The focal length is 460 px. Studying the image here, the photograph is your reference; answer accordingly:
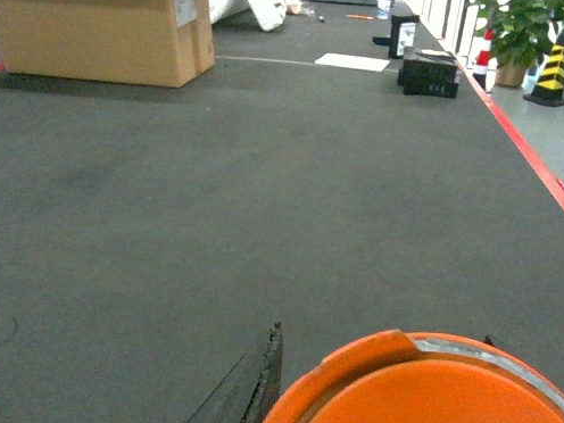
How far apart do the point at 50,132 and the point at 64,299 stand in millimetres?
526

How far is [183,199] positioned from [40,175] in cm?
24.3

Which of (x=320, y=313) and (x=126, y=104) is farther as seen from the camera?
(x=126, y=104)

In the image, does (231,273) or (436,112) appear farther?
(436,112)

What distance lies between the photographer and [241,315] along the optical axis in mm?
471

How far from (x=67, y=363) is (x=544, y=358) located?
448 millimetres

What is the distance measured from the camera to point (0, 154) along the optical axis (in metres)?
0.824

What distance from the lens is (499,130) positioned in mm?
979

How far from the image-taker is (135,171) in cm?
77.2

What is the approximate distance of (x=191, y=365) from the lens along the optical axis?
41.4cm

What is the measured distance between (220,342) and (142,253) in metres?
0.185

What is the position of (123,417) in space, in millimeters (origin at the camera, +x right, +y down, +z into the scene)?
(-128, 167, 370)

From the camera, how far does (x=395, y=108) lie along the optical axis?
3.549ft

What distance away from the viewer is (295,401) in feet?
0.221

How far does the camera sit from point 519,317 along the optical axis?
46.9cm

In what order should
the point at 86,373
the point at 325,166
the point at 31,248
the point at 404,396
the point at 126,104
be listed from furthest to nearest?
the point at 126,104 > the point at 325,166 > the point at 31,248 > the point at 86,373 > the point at 404,396

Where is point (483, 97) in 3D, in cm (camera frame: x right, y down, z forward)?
(52.6, -29.8, 117.1)

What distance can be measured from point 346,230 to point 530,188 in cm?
36.5

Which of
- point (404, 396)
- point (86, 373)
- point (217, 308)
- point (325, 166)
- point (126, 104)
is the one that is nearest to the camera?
point (404, 396)

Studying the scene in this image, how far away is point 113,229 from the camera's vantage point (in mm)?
615

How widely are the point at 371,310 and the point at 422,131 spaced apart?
593 millimetres

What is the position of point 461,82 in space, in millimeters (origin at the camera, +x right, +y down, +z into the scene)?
(512, -369, 1292)

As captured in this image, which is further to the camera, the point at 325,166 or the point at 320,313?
the point at 325,166
